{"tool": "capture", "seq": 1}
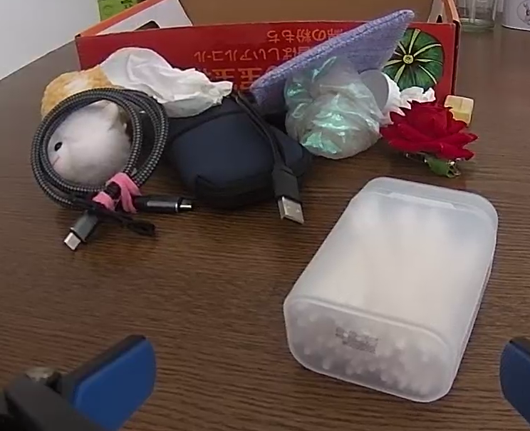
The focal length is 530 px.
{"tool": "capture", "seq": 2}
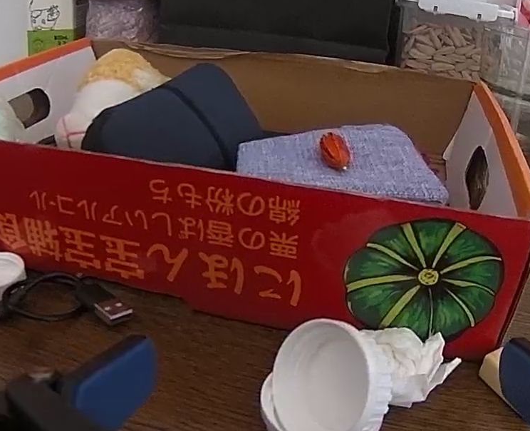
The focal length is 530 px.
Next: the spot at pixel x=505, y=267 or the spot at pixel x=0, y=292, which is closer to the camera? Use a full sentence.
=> Depth-wise, of the spot at pixel x=505, y=267 and the spot at pixel x=0, y=292, the nearer is the spot at pixel x=505, y=267.
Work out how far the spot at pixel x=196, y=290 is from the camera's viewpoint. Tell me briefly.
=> The scene depth at the spot at pixel x=196, y=290 is 22.3cm.
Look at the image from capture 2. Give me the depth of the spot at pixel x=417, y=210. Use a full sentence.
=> The distance between the lens and the spot at pixel x=417, y=210 is 17.7cm.
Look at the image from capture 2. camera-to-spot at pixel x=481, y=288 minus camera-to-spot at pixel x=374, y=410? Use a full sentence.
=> The depth of the spot at pixel x=481, y=288 exceeds that of the spot at pixel x=374, y=410 by 3.7cm.
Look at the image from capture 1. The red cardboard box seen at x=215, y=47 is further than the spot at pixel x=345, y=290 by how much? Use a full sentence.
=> Relative to the camera, the red cardboard box seen at x=215, y=47 is deeper than the spot at pixel x=345, y=290 by 23.3cm.
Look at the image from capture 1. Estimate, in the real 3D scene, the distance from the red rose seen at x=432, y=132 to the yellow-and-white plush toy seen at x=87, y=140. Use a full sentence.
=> The vector from the red rose seen at x=432, y=132 to the yellow-and-white plush toy seen at x=87, y=140 has a length of 21.5cm.
